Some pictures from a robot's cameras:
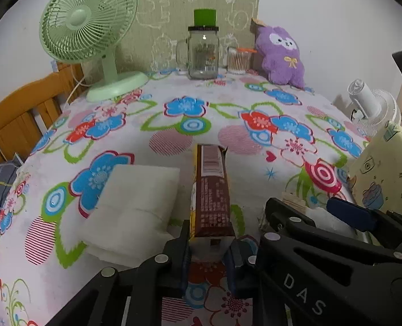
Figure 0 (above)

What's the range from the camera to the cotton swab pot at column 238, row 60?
16.7 inches

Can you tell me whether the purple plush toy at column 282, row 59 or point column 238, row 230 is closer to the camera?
point column 238, row 230

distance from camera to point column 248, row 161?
7.4 inches

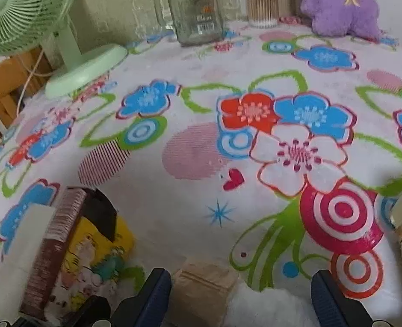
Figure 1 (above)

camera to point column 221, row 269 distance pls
4.4 inches

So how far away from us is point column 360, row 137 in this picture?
6.9 inches

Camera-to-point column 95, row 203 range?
5.0 inches

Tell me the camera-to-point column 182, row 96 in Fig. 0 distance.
12.6 inches

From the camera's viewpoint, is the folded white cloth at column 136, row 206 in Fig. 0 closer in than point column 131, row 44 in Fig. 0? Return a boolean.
true

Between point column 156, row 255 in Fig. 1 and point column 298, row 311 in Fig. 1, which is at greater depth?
point column 156, row 255 in Fig. 1

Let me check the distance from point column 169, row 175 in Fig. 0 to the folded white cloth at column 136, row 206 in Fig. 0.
1.6 inches

